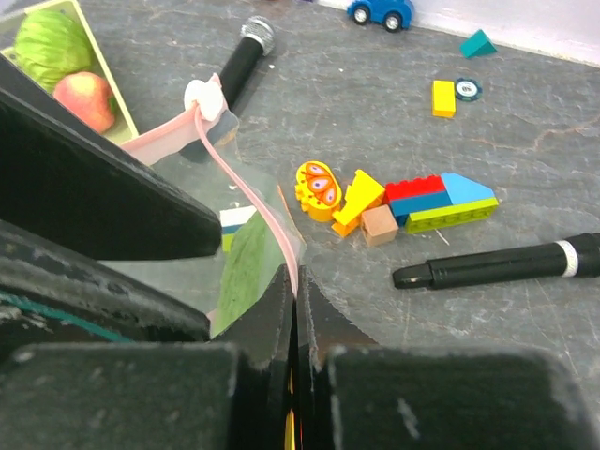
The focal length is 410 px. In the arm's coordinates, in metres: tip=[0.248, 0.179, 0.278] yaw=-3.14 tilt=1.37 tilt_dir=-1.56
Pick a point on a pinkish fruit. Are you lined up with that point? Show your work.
Pinkish fruit: pixel (82, 93)
Where the gripper would land if lowered vertically: (311, 374)
Error right in the image ≈ -0.264 m
Error up in the image ≈ 0.304 m
Image right, in the arm's axes = (cos(yaw), sin(yaw)) = (cos(-3.14), sin(-3.14)) = (-1.000, -0.002)
Image up, in the arm's axes = (-sin(yaw), cos(yaw)) = (0.002, -1.000)
Move = error right × image right + error up × image up = -0.264 × (-1.000, -0.002) + 0.304 × (0.002, -1.000) = (0.265, -0.303) m
Goal = tip + move = (0.248, 0.179) + (0.265, -0.303) = (0.513, -0.124) m
Length of the move = √(0.265² + (-0.303)²) = 0.403 m
Lined up (within 0.02 m)? 0.403 ≥ 0.02, so no
